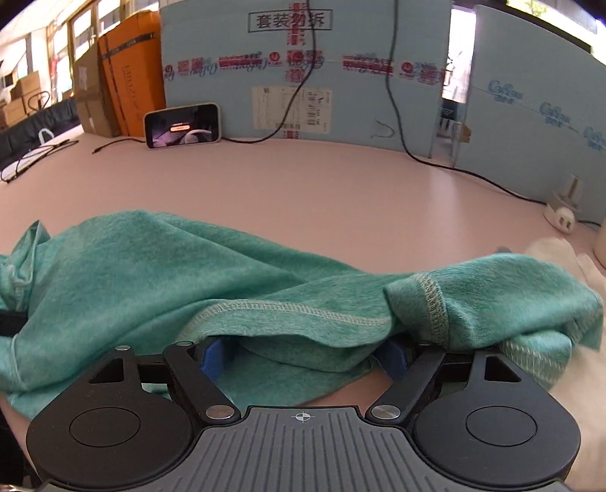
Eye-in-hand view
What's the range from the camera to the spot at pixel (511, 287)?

Approximately 8.6 cm.

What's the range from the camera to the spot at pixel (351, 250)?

Approximately 23.4 cm.

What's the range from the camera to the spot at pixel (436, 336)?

Approximately 9.0 cm.

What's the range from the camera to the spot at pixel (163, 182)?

Approximately 33.6 cm.

